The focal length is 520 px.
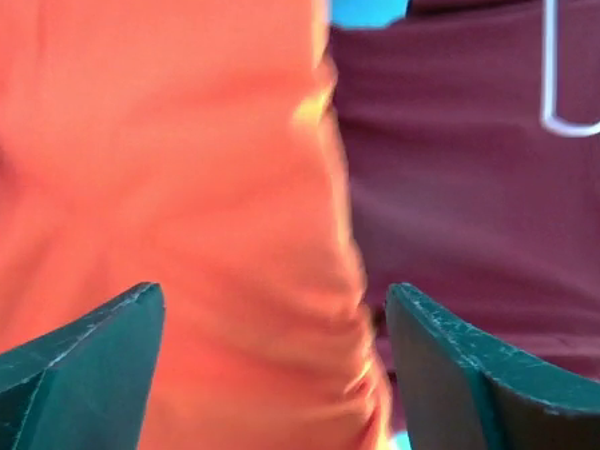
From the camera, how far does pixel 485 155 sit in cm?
53.0

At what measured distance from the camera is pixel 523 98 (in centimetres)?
54.3

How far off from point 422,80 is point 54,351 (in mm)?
569

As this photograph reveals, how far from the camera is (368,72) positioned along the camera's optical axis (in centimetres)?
62.4

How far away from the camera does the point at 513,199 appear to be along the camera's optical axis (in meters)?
0.495

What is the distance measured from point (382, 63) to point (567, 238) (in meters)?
0.293

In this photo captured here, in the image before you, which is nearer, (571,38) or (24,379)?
(24,379)

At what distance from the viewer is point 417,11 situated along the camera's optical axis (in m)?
0.654

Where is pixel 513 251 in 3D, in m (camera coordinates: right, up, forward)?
(0.191, -0.024, 0.468)

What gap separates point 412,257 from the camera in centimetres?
50.1

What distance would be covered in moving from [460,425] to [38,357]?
0.239ft

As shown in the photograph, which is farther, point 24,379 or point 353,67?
point 353,67

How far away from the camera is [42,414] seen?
79 millimetres

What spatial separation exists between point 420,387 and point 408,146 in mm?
484

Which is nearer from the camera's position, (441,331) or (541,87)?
(441,331)

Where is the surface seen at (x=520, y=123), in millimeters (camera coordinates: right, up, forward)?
(223, 102, 531)

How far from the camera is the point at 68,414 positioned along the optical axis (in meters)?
0.088
